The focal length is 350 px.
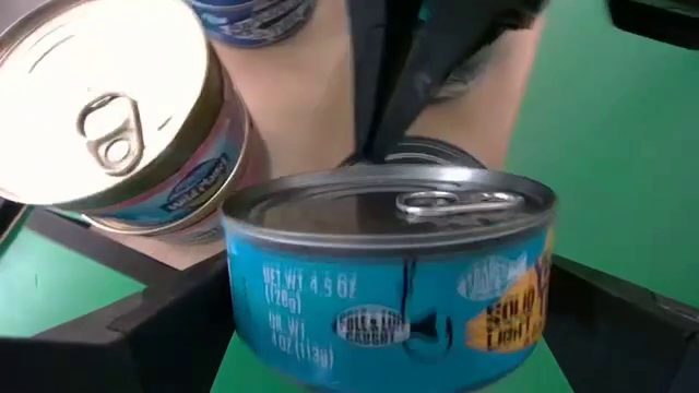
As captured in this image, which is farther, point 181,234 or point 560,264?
point 181,234

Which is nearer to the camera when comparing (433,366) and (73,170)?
(433,366)

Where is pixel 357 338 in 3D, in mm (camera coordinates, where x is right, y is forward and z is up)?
(1, 61, -24)

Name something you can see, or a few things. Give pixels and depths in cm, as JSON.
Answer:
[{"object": "blue tuna tin", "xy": [388, 278], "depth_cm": 5.9}]

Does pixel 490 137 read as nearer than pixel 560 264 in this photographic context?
No

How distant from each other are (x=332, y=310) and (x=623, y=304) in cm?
5.8

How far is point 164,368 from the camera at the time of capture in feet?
0.221

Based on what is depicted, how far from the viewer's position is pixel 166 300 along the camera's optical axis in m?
0.070

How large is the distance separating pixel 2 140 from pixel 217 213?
0.235ft

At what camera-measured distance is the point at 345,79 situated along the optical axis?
208 mm

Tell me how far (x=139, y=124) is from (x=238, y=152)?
0.136 ft

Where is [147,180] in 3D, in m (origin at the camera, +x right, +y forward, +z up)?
(-0.065, 0.112, 0.006)

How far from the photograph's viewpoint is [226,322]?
9.1 cm

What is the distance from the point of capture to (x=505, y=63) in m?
0.202

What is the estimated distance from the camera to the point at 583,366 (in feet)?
0.264

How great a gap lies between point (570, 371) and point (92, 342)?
0.100m

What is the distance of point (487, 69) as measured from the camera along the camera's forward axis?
201 mm

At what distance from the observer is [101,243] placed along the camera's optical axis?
174mm
